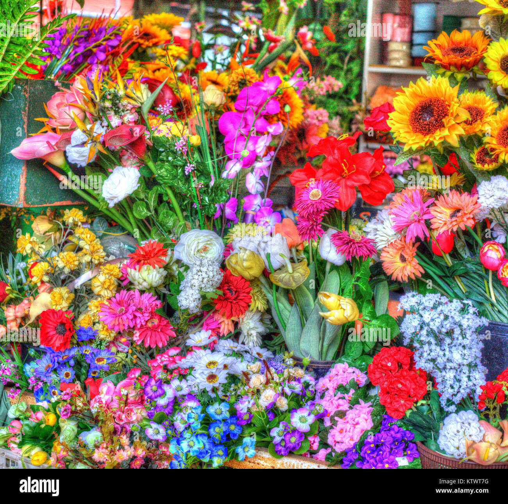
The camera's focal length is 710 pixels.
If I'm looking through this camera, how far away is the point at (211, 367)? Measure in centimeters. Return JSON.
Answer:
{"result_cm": 142.2}
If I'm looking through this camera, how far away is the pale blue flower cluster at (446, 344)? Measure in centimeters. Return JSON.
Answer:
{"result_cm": 135.0}
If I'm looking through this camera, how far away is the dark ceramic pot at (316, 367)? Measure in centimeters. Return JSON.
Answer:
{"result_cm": 149.9}
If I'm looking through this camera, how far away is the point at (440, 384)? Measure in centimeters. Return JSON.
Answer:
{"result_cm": 135.7}
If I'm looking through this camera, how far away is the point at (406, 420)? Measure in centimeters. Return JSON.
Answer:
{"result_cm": 138.9}
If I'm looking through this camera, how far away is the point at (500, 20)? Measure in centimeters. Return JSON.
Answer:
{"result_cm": 143.1}
